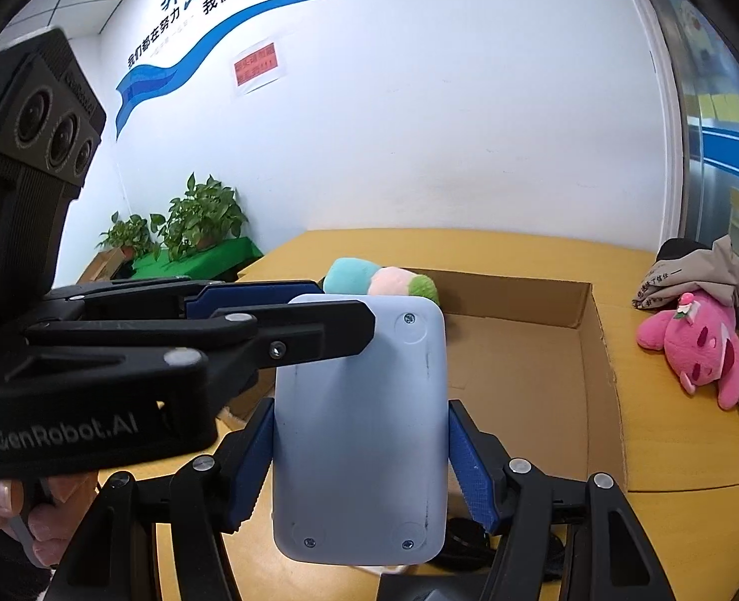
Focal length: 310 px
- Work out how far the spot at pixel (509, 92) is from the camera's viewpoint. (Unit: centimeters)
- 65.2 centimeters.
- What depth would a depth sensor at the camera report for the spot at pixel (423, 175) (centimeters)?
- 90.0 centimeters.
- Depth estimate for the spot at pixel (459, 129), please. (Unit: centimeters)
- 77.7 centimeters.
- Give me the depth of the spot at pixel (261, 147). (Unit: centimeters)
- 107.9 centimeters.
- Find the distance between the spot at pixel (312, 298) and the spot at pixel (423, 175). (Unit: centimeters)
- 89.8 centimeters.
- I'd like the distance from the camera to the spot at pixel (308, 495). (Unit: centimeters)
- 8.9 centimeters.
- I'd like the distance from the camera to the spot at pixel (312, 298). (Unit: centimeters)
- 11.6 centimeters.
